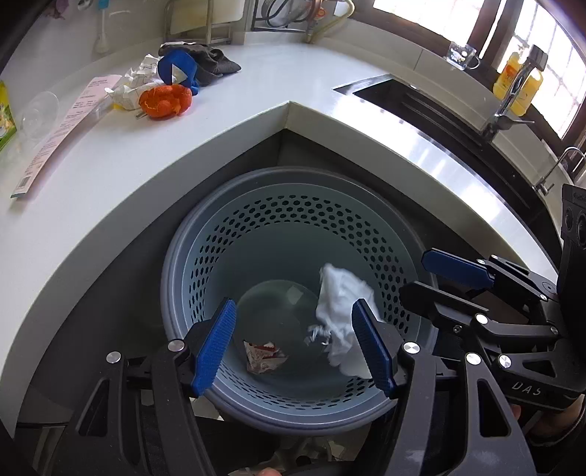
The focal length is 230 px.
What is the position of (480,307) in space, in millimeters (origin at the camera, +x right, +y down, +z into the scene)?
(98, 36, 84)

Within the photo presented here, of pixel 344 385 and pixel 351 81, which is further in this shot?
pixel 351 81

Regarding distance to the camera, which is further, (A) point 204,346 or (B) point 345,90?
(B) point 345,90

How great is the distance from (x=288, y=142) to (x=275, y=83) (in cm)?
8.5

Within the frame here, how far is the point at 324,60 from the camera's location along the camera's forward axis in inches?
15.64

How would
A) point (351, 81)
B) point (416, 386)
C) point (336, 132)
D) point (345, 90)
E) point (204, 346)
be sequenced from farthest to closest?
point (351, 81) > point (345, 90) > point (336, 132) > point (204, 346) > point (416, 386)

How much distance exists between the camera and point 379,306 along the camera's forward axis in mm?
284

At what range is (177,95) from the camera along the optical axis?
0.15 metres

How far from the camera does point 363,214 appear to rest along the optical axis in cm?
27.1

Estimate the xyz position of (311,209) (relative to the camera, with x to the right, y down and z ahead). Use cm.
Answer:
(2.4, -3.7, 29.8)

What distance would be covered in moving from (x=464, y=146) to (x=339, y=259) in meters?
0.53

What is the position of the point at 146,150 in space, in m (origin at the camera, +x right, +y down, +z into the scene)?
(-0.112, -0.068, 0.138)

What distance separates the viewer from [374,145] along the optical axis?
204mm

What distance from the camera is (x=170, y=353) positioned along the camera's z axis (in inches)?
2.58

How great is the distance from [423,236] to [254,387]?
260 mm

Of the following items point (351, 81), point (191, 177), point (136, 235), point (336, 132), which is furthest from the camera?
point (351, 81)

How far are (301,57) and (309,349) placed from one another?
0.58 metres

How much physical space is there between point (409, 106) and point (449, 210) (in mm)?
486

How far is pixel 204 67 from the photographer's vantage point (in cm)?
18.9

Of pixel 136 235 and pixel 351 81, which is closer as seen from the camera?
pixel 136 235

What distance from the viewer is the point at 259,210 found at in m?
0.28

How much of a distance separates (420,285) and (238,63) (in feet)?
1.32

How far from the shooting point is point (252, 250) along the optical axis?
1.086 feet
